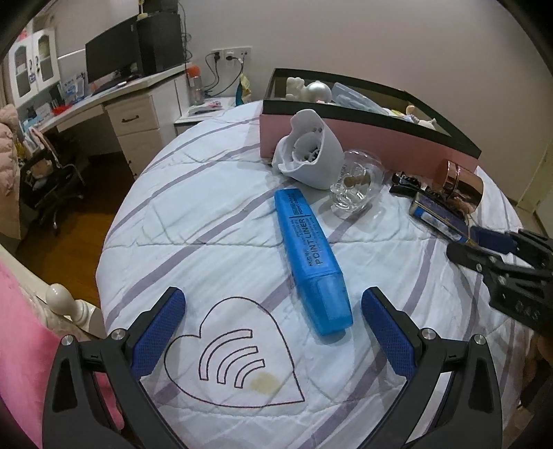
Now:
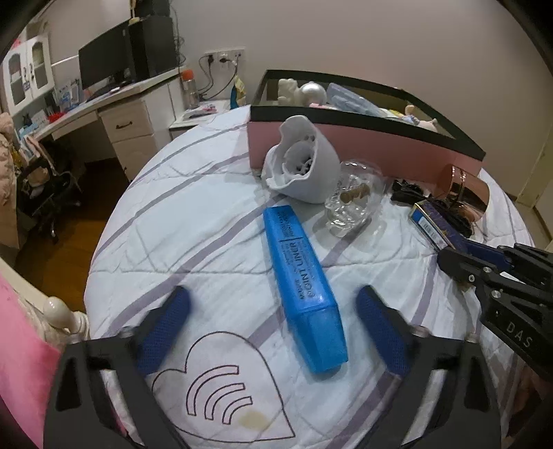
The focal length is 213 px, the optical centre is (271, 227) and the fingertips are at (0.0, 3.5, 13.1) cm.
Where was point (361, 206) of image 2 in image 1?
[362, 192]
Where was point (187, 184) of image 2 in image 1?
[202, 169]
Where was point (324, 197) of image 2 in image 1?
[329, 183]
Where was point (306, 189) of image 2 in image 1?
[314, 174]
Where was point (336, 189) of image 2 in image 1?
[340, 176]
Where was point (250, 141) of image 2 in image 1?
[261, 132]
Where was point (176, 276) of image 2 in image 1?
[192, 246]
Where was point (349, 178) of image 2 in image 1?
[352, 165]
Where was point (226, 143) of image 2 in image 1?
[238, 135]
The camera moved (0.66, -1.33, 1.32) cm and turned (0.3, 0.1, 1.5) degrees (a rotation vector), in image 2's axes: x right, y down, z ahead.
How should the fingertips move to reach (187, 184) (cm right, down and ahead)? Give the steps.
In image 1: (202, 169)
Lens distortion: too large to triangulate
Depth by eye ≈ 16.7 cm
Right of the camera ≈ -7.0 cm
Down from the camera ≈ -3.6 cm
Offset = (right, down, depth) − fingertips = (-7.0, -3.6, 16.7) − (0.0, 3.5, 13.1) = (-7.0, -7.1, 3.6) cm
Is that point where the fingertips would close? no
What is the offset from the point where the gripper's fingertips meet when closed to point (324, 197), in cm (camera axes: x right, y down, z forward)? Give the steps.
In image 1: (329, 183)
Lens distortion: too large to triangulate
Depth by eye ≈ 13.6 cm
Right of the camera = (x − centre x) × depth ÷ focal length = (324 − 271) × 13.6 ÷ 213 = 3.4 cm
Down from the camera = (y − centre y) × depth ÷ focal length = (197 − 227) × 13.6 ÷ 213 = -1.9 cm
Offset = (right, down, depth) − fingertips = (3.4, -1.9, 13.6) − (0.0, 3.5, 13.1) = (3.4, -5.4, 0.5) cm
Is that point where the fingertips would close? no
